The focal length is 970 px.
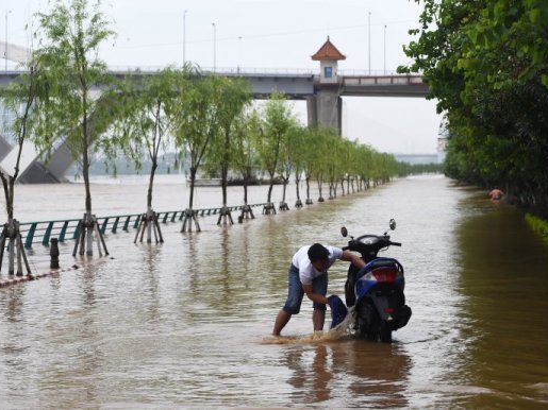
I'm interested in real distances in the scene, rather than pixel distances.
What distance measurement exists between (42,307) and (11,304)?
856 millimetres

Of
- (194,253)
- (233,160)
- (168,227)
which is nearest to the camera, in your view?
(194,253)

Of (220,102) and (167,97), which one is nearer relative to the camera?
(167,97)

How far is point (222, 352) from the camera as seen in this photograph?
1123 cm

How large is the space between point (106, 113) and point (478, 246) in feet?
40.2

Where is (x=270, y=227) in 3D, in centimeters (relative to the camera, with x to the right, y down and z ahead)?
(-14, 101, 4285)

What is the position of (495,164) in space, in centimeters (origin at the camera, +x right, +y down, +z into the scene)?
(628, -116, 2747)

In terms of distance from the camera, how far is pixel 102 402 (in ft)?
28.4

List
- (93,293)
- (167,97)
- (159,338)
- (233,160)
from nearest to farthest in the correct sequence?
(159,338), (93,293), (167,97), (233,160)

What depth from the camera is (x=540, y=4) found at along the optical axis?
607 cm

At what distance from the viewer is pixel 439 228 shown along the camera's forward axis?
38.5 m

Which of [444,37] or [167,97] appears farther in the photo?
[167,97]

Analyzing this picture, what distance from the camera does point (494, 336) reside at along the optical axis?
1209cm

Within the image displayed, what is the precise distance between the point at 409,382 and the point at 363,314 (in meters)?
2.17

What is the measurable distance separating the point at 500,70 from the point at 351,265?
819 cm

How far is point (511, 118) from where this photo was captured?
20148 mm

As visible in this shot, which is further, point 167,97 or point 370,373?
point 167,97

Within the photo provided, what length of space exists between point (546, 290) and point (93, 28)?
1693cm

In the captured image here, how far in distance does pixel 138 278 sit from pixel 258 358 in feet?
33.9

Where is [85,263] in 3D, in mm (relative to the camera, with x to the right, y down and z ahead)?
(-4806, 1507, 24888)

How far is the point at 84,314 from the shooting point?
14.8 meters

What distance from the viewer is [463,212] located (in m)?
53.1

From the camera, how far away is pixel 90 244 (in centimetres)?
2788
